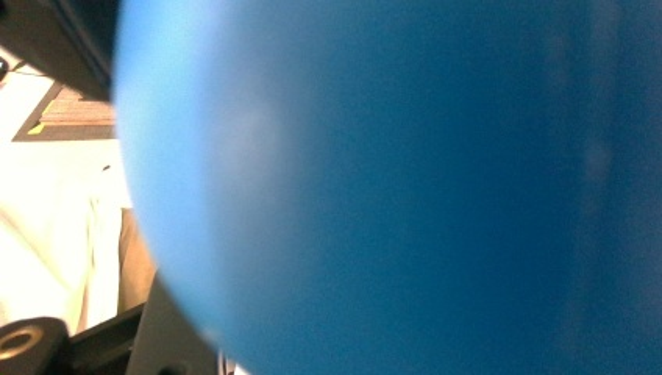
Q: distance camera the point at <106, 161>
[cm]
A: 101.2
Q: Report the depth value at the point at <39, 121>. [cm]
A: 112.3
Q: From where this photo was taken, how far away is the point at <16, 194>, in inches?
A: 13.9
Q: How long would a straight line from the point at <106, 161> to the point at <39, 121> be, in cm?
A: 34.9
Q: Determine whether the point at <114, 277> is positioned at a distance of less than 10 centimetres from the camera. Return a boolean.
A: False
